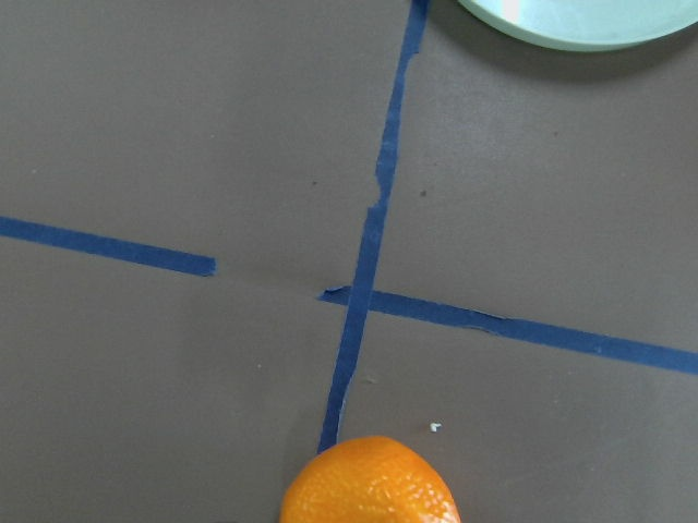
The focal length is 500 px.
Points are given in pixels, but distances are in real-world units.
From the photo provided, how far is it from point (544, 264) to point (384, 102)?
11.4 centimetres

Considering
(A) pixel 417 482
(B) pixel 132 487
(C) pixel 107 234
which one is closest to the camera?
(A) pixel 417 482

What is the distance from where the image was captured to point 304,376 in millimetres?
237

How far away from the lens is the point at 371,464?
0.187 meters

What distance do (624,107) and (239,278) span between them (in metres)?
0.213

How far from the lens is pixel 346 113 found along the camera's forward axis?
0.855 feet

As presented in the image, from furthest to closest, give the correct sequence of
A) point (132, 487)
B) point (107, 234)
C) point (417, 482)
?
1. point (107, 234)
2. point (132, 487)
3. point (417, 482)

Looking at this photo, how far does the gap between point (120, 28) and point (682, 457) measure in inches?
13.86

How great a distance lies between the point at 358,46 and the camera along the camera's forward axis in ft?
0.877

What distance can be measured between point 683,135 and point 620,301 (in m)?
0.093

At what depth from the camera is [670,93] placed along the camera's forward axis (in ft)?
0.846

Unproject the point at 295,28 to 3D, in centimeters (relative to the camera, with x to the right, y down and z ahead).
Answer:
(-3.0, -12.4, 27.0)

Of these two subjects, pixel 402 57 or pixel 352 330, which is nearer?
pixel 352 330

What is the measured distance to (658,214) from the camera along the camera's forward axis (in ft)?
0.810

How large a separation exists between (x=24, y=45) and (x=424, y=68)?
0.217 meters

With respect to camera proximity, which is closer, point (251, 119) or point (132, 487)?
point (132, 487)

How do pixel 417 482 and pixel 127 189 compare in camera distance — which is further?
pixel 127 189

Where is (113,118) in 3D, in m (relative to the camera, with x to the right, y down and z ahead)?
(-0.124, -0.074, 0.264)

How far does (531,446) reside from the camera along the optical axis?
0.753 feet

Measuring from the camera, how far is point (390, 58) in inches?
10.45

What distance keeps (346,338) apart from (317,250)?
0.045m

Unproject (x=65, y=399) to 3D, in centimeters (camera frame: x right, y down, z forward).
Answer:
(-13.5, 6.6, 23.9)

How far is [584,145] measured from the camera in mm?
254
